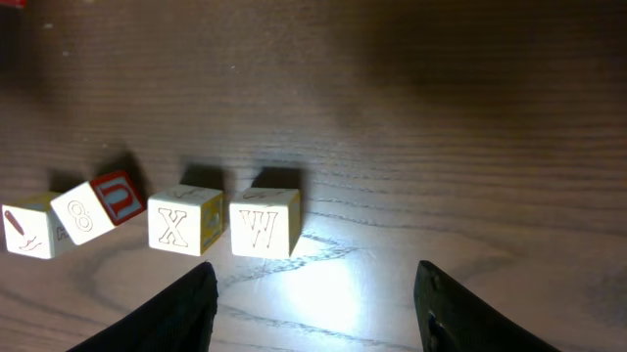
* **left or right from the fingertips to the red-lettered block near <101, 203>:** Left
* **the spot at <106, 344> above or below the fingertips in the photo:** Below
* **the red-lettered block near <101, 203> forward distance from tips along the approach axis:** 7.9 cm
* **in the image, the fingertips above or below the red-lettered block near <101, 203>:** Below
